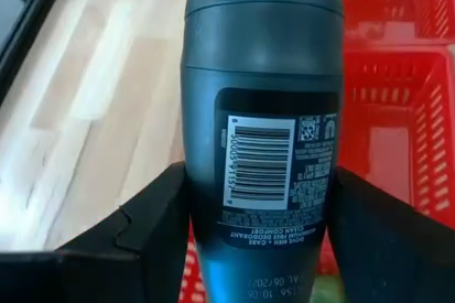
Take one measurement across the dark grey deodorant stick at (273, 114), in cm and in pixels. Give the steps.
True span ≈ 4.0 cm
Edge pixels: (182, 114), (338, 114)
Span in pixels = 338 − 182 = 156 px
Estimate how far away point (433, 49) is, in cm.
21.5
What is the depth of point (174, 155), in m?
0.30
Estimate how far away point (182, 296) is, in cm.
21.2
